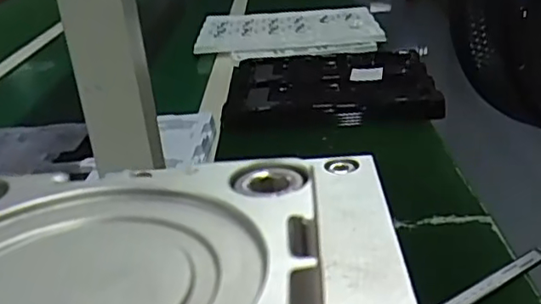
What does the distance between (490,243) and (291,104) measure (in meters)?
0.386

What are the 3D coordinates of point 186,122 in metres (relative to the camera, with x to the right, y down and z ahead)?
(-0.111, -0.039, 0.833)

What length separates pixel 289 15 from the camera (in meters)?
1.397

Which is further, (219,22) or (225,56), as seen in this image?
(219,22)

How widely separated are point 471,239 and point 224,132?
38.5 cm

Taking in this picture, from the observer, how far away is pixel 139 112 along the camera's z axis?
43.8 centimetres

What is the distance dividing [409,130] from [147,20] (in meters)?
2.129

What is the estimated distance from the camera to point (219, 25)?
1357 millimetres

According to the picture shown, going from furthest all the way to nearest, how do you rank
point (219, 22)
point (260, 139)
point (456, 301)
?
1. point (219, 22)
2. point (260, 139)
3. point (456, 301)

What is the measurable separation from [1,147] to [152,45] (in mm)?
2077

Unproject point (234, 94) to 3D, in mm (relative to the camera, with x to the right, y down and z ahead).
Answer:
(-53, -85, 924)

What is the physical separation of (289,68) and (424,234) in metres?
0.505

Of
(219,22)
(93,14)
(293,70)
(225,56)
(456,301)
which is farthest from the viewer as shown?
(219,22)

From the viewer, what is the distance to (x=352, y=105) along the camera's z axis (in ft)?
2.802

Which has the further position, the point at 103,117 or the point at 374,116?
the point at 374,116

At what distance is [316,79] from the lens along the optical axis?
994mm

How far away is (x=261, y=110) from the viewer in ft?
2.832

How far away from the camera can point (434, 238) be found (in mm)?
599

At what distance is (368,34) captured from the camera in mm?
1189

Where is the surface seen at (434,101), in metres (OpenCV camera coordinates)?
(0.236, -0.073, 0.860)

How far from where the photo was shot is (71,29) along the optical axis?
0.418 meters

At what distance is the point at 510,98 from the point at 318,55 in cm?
55.3
